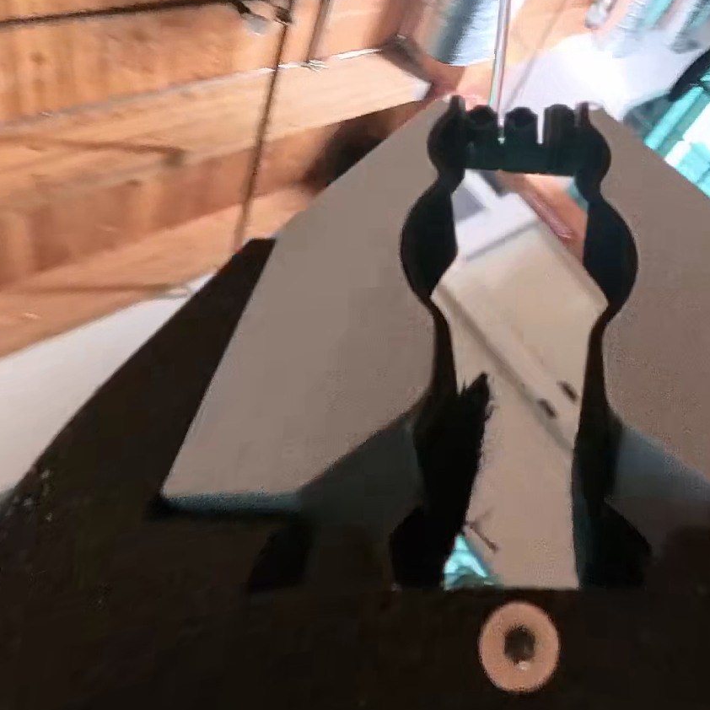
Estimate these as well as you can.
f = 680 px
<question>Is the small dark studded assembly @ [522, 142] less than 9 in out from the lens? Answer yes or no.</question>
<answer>yes</answer>
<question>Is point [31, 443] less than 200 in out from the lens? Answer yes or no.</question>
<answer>yes</answer>
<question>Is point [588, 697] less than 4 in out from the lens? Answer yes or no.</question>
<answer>yes</answer>
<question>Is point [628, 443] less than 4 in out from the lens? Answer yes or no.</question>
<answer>yes</answer>
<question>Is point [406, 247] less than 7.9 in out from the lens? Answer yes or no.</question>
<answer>yes</answer>
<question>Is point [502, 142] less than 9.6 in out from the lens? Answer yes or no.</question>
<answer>yes</answer>
